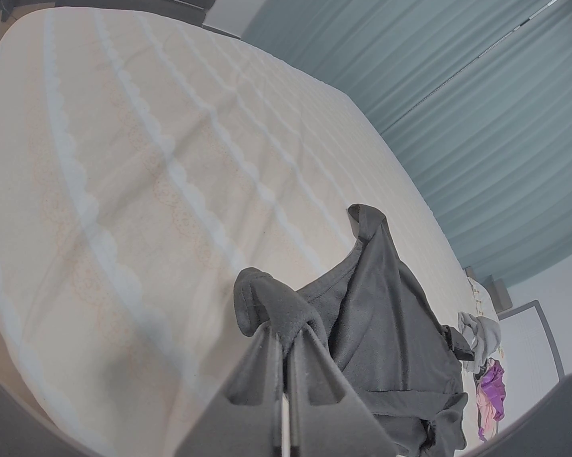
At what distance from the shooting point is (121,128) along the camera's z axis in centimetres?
13.2

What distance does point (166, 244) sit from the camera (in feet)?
0.42

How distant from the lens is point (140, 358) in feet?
0.29

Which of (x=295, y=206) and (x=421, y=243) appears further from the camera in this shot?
(x=421, y=243)

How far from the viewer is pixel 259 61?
41.8cm

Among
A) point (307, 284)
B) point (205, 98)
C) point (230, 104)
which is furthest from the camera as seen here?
point (230, 104)

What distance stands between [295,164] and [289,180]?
0.04 m

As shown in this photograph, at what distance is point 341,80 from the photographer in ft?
4.40

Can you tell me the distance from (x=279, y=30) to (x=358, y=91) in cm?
95.3

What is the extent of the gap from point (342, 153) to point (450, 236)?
4.974 ft

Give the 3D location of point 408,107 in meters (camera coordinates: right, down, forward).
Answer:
(0.860, -0.837, 1.182)

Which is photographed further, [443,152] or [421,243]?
[443,152]

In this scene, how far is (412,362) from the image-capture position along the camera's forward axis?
0.25 m

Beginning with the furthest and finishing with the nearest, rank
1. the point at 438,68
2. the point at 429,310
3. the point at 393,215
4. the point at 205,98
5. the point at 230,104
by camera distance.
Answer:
the point at 438,68 → the point at 393,215 → the point at 429,310 → the point at 230,104 → the point at 205,98

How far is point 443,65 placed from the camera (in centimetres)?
92.2

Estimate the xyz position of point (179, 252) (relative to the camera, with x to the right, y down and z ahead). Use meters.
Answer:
(-0.073, 0.017, 0.132)

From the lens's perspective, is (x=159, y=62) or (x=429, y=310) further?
(x=429, y=310)

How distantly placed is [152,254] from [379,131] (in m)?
1.64

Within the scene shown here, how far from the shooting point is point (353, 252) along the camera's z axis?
26.7 centimetres

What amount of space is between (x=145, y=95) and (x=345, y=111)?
0.79 meters

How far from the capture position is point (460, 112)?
100.0 centimetres

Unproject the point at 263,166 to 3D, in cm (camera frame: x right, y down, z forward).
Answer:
(-2.6, -7.0, 22.9)

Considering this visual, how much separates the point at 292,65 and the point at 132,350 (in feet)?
6.62
